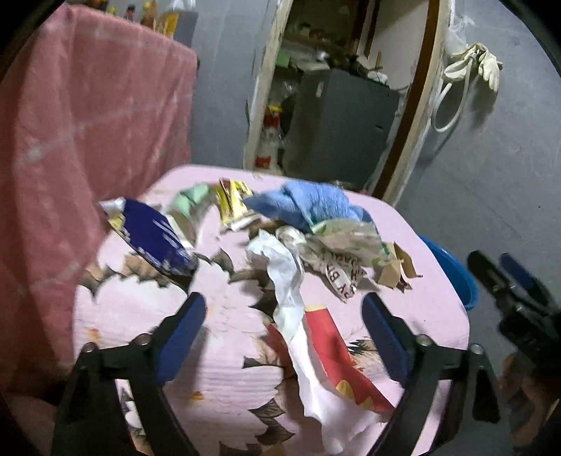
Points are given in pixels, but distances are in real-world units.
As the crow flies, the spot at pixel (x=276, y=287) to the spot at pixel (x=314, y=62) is 1932 millimeters.
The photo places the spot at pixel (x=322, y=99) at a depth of 971 millimeters.
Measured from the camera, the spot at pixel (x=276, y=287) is 131 millimeters away.
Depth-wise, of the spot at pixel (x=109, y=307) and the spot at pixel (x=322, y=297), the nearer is the spot at pixel (x=109, y=307).
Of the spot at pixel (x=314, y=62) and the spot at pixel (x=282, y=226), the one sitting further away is the spot at pixel (x=314, y=62).
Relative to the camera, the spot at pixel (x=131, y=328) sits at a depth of 116 millimeters.
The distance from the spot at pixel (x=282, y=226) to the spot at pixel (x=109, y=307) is 174 millimeters.
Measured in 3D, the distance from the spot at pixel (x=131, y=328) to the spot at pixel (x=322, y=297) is 161 millimeters.
